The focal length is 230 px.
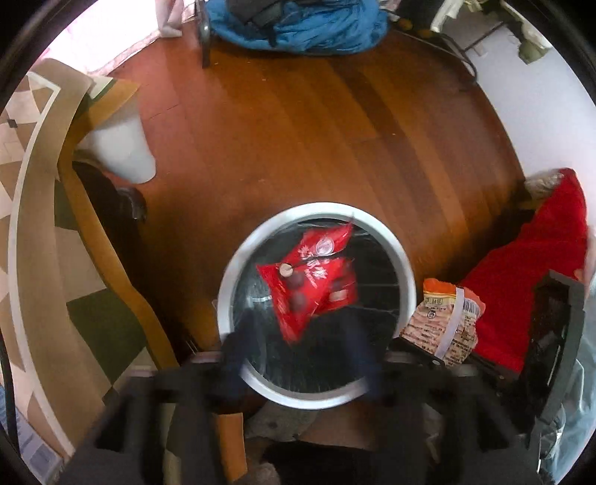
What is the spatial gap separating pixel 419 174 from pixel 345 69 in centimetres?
44.0

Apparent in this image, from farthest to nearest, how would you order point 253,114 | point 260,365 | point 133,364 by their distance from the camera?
point 253,114, point 260,365, point 133,364

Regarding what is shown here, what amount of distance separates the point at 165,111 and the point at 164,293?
46.0 cm

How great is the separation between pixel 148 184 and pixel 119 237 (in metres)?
0.138

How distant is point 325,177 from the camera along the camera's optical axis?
54.1 cm

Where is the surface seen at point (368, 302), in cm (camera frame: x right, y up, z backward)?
(11.0, -7.8, -34.8)

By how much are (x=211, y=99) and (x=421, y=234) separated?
70.8 cm

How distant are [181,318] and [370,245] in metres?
0.413

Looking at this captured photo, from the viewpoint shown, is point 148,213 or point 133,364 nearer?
point 133,364

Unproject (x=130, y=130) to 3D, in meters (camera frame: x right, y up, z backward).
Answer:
(-0.292, 0.213, -0.270)

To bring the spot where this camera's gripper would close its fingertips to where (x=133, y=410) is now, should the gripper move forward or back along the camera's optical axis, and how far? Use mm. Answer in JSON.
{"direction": "back", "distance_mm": 85}

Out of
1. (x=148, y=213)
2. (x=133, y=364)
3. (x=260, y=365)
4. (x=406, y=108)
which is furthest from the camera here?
(x=406, y=108)

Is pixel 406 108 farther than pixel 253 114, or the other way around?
pixel 406 108

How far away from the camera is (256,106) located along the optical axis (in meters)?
0.500

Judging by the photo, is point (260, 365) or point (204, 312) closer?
point (260, 365)

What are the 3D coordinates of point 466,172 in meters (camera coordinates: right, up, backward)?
(0.682, 0.331, -0.709)

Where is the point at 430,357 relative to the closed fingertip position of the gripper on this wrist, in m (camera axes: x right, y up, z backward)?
(0.102, -0.046, -0.013)

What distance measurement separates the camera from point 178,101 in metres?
0.445

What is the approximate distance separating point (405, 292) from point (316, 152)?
414 millimetres

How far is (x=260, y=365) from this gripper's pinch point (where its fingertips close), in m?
0.166

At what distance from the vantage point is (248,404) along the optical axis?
0.468m

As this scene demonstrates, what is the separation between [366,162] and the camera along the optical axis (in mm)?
575

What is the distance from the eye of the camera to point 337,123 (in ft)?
1.829

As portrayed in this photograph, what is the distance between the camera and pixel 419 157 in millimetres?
633

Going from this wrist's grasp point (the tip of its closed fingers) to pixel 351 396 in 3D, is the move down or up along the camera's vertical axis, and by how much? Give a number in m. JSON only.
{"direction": "down", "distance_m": 0.148}

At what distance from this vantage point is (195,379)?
6.7 cm

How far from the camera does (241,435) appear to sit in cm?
22.1
